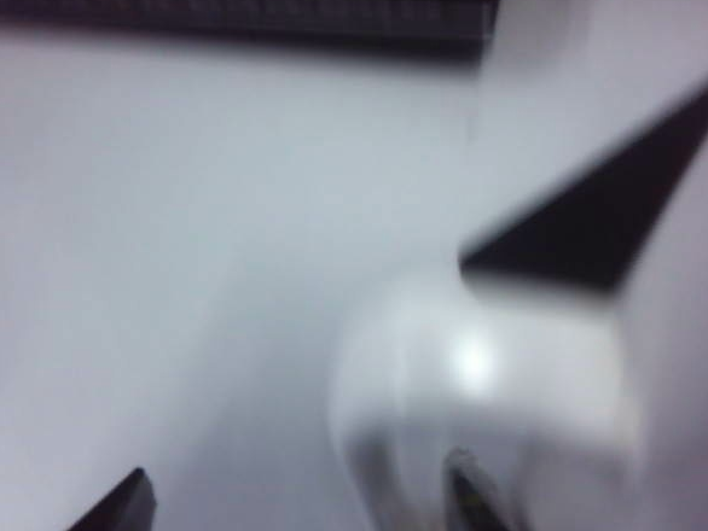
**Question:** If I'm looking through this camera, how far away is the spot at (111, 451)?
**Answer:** About 6.7 inches from the camera.

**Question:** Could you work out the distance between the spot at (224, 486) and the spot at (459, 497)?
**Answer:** 3.7 inches or so.

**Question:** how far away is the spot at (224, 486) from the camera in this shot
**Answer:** I'd estimate 6.4 inches.

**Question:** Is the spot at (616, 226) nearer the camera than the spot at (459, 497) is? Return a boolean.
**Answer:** false

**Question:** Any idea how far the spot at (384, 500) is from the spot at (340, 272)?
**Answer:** Around 3.0 inches, point to point.

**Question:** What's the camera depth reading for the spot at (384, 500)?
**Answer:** Around 6.2 inches.

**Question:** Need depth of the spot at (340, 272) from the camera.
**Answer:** It's about 7.8 inches away.

